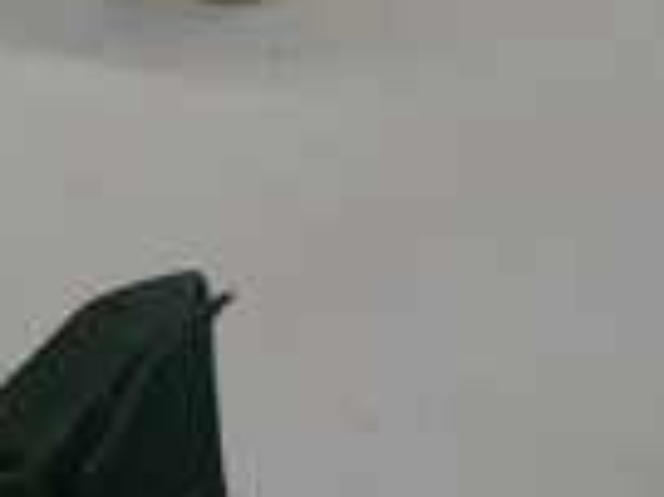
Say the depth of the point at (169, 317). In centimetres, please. Approximately 9.1 centimetres.
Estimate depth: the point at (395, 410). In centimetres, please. Roughly 19.6 centimetres.
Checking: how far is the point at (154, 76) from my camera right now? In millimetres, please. Maybe 338 millimetres.
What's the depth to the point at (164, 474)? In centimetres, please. Around 8.7 centimetres.
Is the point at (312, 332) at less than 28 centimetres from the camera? yes
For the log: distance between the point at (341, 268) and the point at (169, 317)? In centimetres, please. roughly 14.6 centimetres
